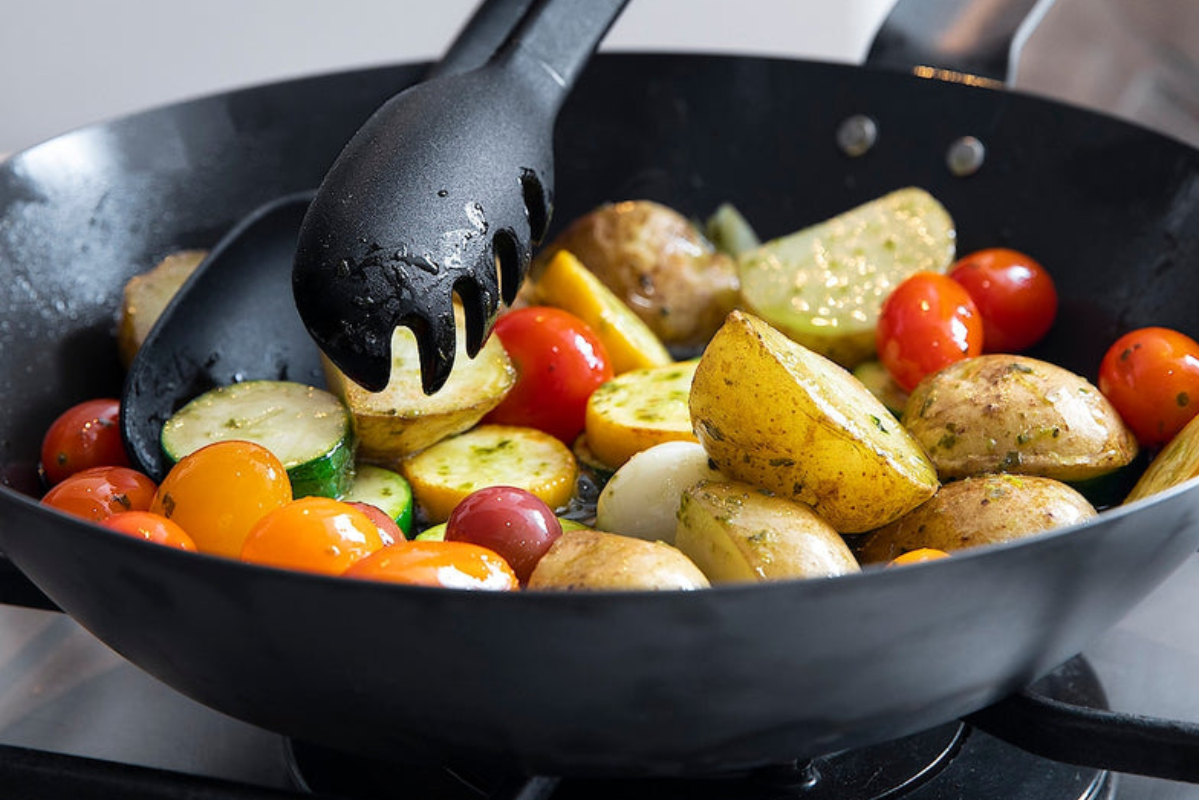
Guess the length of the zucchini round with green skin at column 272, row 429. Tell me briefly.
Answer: I'd guess 38 millimeters.
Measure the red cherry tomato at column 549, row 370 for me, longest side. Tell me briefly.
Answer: 30 millimeters.
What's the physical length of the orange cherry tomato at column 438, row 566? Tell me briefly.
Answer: Approximately 28 millimeters.
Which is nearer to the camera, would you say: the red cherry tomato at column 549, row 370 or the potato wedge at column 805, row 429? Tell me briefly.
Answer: The potato wedge is nearer the lens.
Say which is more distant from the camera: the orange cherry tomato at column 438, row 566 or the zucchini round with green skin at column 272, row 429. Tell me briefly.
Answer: The zucchini round with green skin is more distant.
